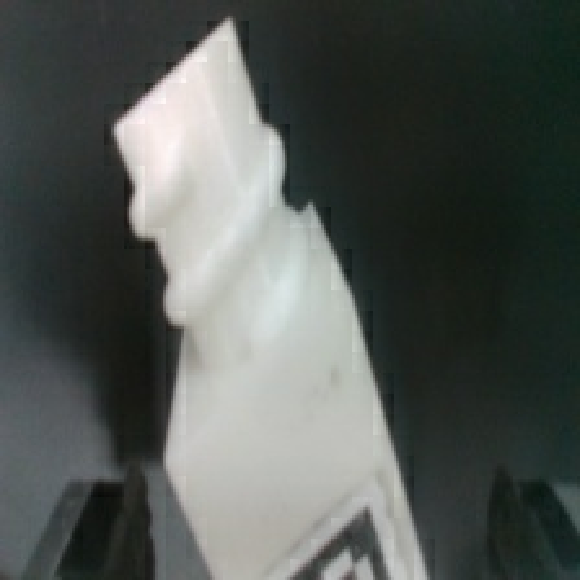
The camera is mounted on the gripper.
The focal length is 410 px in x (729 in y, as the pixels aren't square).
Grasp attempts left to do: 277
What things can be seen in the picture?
A white ridged piece with a black-and-white marker, a dark surface and two dark gripper fingers are in view.
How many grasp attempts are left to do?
277 grasp attempts
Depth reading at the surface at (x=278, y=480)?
2.5 inches
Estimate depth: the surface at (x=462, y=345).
3.9 inches
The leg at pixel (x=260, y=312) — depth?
2.5 inches
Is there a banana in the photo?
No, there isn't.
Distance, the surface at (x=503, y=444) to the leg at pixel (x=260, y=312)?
3.0 inches
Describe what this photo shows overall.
A white piece with a squared end, rounded ridges and a wider tapering body lies at an angle on a dark surface. Part of a black-and-white square marker shows on it at the bottom edge. Dark gripper fingers are visible in the two lower corners, and the image is a little blurry.
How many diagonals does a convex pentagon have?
A convex pentagon has five diagonals.
